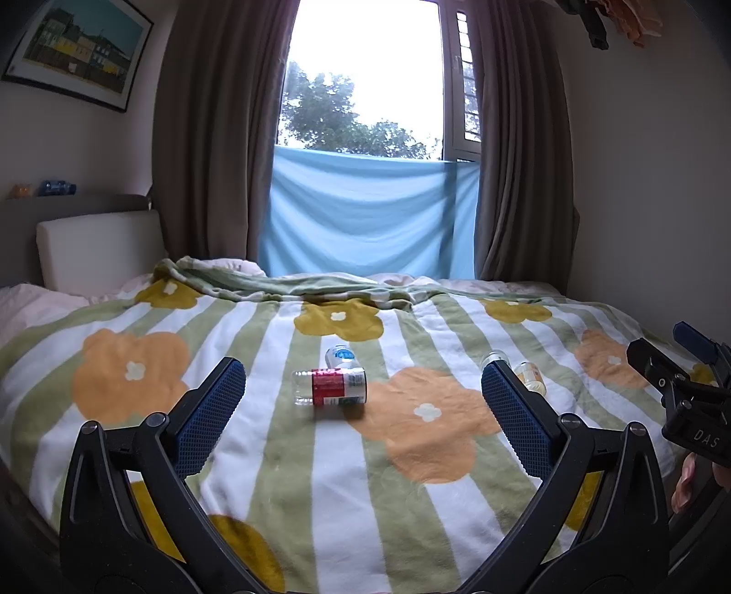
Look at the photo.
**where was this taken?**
in a bedroom, over a bed

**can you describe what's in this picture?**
a gripper's dark jaws reach over a patterned blanket with a few clear containers lying on it, with curtains and a window behind.

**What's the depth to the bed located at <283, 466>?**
Roughly 291 millimetres from the viewpoint.

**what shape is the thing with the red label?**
it's shaped like a cylinder.

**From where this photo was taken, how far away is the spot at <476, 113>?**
I'd say 1191 millimetres.

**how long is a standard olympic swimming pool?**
an olympic pool is 50 metres long.

